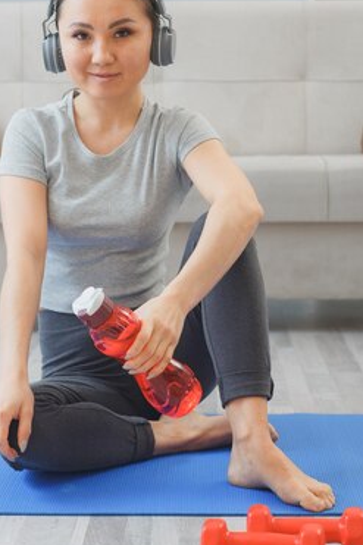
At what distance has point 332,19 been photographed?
12.1 ft

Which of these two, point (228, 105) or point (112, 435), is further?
point (228, 105)

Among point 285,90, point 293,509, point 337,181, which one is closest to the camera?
point 293,509

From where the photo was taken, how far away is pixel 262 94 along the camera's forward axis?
12.0 ft

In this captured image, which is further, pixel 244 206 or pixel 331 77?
pixel 331 77

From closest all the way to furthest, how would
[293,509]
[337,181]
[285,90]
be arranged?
1. [293,509]
2. [337,181]
3. [285,90]

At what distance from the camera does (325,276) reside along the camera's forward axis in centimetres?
315

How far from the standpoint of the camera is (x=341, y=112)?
3.67 meters

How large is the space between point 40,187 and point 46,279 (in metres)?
0.18

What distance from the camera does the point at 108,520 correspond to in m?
1.62

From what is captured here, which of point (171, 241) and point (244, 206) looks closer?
point (244, 206)

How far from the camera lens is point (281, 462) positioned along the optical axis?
1.71m

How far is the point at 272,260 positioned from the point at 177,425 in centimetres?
128

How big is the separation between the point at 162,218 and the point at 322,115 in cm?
186

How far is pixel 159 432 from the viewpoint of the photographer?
1.89 meters

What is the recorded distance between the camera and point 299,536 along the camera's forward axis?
145cm

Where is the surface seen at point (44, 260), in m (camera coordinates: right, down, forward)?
(-0.20, -0.02, 1.82)

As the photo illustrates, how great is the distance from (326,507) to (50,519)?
1.19 feet

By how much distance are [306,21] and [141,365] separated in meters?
2.41

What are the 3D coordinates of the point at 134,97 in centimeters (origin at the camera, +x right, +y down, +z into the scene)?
(-7, -27, 189)

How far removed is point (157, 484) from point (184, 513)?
128mm

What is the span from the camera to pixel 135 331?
4.89 feet

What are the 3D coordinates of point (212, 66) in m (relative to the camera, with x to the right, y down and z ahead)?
(0.09, -0.61, 3.65)
